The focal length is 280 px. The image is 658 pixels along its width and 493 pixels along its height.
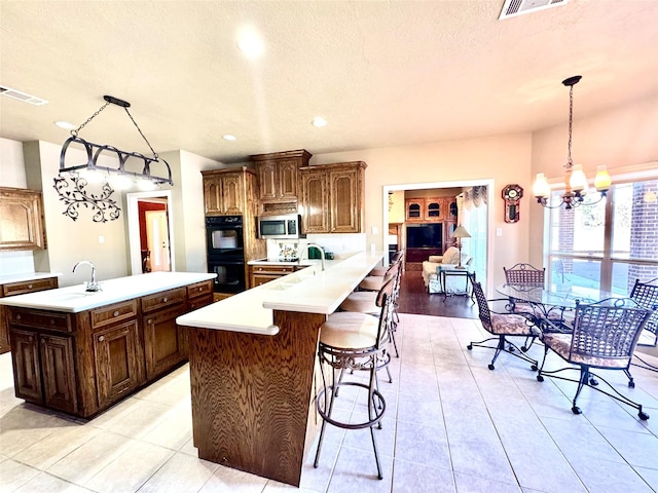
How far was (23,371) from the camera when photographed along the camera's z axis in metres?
2.15

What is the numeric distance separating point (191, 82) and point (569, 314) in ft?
16.2

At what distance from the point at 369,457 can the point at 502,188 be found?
12.7 ft

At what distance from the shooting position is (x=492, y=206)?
404 cm

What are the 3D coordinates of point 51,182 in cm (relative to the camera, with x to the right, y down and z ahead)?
(-386, -90, 384)

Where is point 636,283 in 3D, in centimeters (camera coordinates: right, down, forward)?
(299, 36, 268)

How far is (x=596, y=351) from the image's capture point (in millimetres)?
2041

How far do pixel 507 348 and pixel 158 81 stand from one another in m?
4.25

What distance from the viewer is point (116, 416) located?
2.06 metres

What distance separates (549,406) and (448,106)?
9.36 ft

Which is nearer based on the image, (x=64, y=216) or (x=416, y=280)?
(x=64, y=216)

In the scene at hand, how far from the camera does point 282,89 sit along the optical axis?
253 centimetres

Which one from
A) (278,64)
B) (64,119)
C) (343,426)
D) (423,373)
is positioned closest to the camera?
(343,426)

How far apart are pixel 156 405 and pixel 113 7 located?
2.71 m

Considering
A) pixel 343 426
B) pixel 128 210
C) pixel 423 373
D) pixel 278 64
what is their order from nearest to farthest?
pixel 343 426 → pixel 278 64 → pixel 423 373 → pixel 128 210

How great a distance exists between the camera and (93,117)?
2.99 metres

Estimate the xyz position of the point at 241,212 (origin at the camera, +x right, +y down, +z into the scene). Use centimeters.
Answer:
(-143, -56, 449)

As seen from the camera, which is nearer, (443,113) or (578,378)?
(578,378)

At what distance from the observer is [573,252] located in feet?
11.9

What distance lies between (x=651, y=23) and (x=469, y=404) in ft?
9.39

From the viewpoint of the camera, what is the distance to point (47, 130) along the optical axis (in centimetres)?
339

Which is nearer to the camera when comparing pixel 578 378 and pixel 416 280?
pixel 578 378

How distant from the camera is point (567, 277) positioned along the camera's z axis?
367 cm
